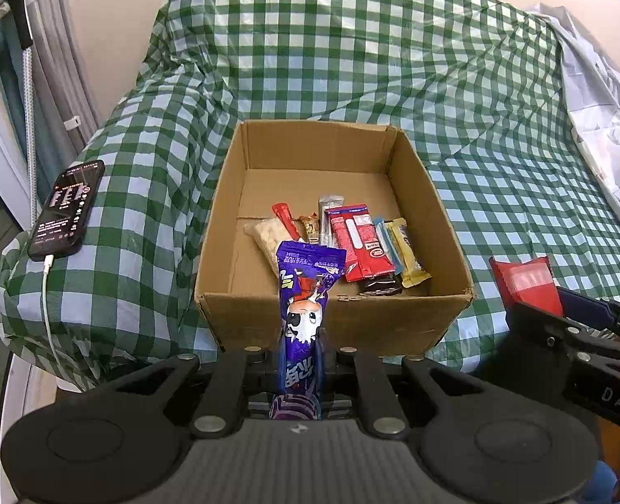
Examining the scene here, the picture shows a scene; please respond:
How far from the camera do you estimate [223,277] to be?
358 millimetres

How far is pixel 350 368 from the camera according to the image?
9.5 centimetres

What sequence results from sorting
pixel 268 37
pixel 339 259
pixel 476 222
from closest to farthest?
pixel 339 259 < pixel 476 222 < pixel 268 37

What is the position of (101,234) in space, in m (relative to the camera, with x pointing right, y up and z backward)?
(-0.229, 0.020, -0.278)

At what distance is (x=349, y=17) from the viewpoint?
565 mm

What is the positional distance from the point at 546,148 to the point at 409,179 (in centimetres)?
68.8

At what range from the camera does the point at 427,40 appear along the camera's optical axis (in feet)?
1.96

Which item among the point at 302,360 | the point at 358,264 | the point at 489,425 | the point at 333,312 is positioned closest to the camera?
the point at 489,425

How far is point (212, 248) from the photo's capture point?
318mm

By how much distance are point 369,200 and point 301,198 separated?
0.378ft

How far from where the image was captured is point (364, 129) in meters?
0.48

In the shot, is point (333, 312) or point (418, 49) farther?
point (418, 49)

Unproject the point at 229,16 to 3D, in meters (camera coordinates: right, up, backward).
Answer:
(-0.182, 0.555, -0.539)

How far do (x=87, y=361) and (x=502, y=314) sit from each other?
557 millimetres

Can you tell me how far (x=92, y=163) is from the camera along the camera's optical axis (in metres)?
0.32

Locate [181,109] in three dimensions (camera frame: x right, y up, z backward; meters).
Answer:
(-0.241, 0.272, -0.496)

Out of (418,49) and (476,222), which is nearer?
(476,222)

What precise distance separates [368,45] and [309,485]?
796 mm

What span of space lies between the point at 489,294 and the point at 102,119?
121.9 centimetres

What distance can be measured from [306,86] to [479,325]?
2.051 ft

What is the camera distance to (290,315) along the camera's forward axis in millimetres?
141

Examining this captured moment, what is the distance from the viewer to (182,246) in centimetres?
42.3

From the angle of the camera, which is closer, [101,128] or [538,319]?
[538,319]
